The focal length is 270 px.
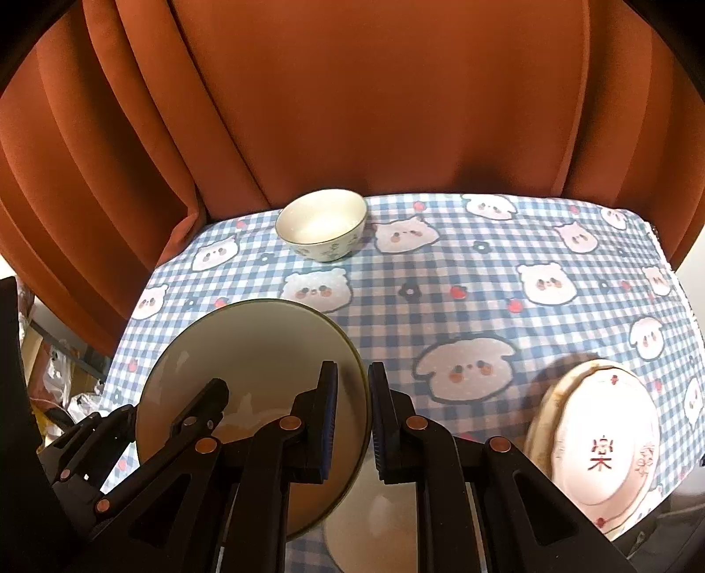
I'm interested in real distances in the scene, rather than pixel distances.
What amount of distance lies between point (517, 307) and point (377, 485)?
0.267m

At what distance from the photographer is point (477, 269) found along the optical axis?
0.346 metres

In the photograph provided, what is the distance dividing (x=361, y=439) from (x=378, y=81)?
41.5 cm

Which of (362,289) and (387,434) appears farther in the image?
(362,289)

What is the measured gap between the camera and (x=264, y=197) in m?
0.479

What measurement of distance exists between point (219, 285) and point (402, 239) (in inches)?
11.70

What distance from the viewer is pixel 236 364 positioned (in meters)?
0.134

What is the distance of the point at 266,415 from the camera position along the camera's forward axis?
0.137 m

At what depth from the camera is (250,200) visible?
0.470 m

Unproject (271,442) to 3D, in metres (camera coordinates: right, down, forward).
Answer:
(-0.022, 0.039, 0.066)

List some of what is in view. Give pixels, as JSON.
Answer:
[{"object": "red character", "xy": [604, 440]}]

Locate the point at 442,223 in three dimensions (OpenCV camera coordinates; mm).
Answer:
(150, -129, 412)

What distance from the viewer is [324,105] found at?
0.325 metres

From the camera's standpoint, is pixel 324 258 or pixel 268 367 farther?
pixel 324 258

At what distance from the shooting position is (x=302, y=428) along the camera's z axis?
72 millimetres

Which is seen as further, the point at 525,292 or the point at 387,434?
the point at 525,292

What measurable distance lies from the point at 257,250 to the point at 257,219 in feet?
0.293

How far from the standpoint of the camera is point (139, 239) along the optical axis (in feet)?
1.505
